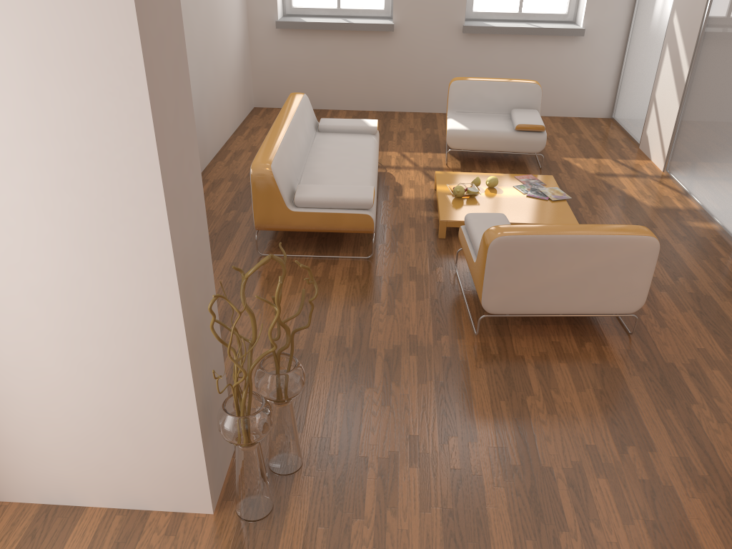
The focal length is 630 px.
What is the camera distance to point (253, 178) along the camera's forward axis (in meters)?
4.11

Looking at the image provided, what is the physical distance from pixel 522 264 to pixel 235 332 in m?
1.73

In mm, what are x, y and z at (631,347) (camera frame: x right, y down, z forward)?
(1479, 404, 3530)

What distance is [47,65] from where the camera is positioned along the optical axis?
5.49 ft

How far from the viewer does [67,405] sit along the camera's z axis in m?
2.27

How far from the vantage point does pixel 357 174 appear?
4788 millimetres

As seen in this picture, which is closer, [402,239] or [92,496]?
[92,496]

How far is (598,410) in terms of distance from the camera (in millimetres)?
3070

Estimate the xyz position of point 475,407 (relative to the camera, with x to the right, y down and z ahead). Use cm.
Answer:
(53, 65, 308)

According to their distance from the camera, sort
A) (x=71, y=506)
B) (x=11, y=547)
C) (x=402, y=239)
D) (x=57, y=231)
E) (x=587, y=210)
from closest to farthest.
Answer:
(x=57, y=231) → (x=11, y=547) → (x=71, y=506) → (x=402, y=239) → (x=587, y=210)

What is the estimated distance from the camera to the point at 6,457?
95.3 inches

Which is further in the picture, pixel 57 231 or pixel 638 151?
pixel 638 151

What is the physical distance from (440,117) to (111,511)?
19.6 ft

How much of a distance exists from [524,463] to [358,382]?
908 millimetres

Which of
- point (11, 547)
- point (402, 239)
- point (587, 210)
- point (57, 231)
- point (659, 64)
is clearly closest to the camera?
point (57, 231)

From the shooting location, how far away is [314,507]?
2.55m

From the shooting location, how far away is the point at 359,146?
535 centimetres

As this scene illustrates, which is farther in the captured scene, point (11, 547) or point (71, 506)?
point (71, 506)

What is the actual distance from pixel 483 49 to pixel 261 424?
241 inches

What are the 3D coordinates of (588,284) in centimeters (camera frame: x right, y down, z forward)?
(119, 6, 340)

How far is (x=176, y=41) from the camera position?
188 cm

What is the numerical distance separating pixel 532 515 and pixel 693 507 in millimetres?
669

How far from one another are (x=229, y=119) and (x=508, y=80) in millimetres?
2876
